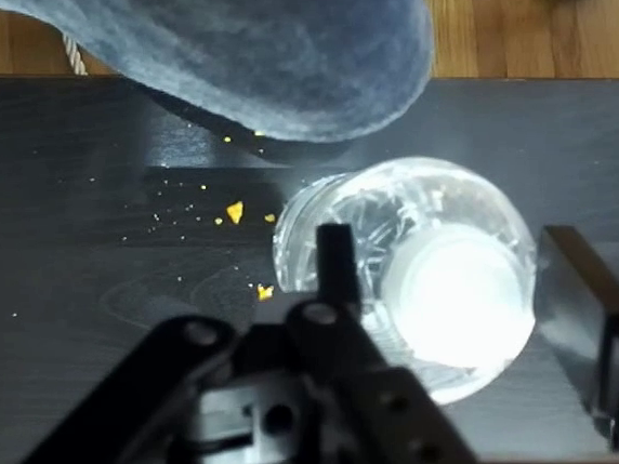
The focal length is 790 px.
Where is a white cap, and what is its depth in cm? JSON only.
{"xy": [452, 290], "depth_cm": 15.1}
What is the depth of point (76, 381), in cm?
35.9
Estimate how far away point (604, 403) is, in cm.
9.8
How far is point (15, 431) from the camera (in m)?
0.357
